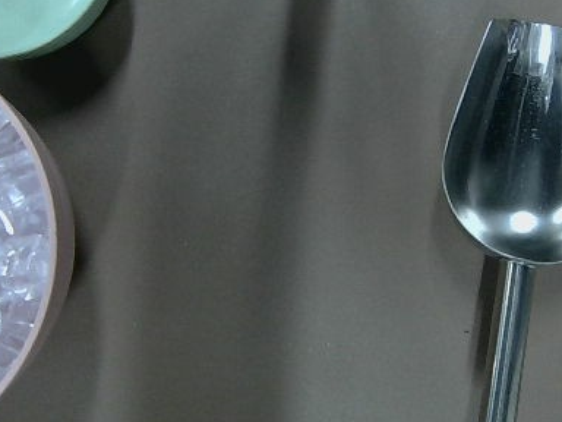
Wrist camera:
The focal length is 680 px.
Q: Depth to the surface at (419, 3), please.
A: 39.5 cm
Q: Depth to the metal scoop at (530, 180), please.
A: 36.0 cm
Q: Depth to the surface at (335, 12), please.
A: 40.1 cm
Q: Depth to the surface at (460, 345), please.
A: 38.6 cm
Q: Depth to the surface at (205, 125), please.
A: 40.6 cm
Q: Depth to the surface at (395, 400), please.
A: 38.8 cm
